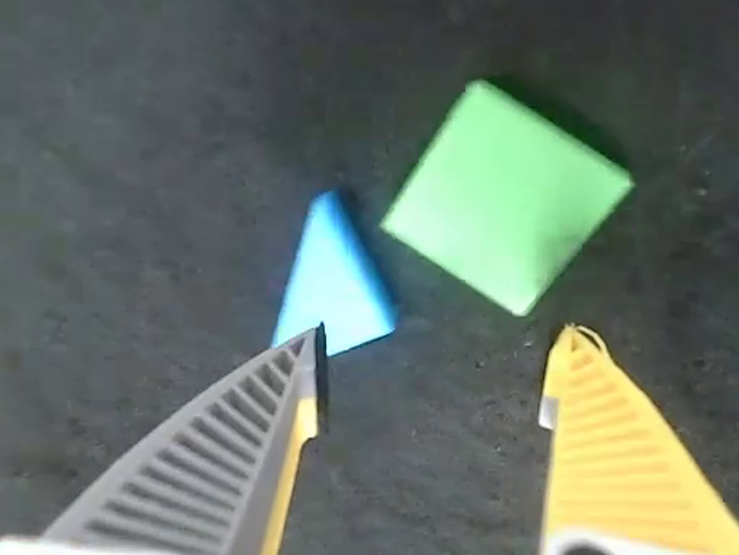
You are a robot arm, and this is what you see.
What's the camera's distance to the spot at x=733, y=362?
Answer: 153 mm
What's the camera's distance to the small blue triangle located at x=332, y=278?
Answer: 162 mm
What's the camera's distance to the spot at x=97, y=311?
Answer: 194 mm
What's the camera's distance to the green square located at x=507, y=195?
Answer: 139 mm
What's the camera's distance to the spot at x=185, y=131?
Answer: 166 mm
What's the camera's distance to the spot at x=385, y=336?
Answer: 174 mm
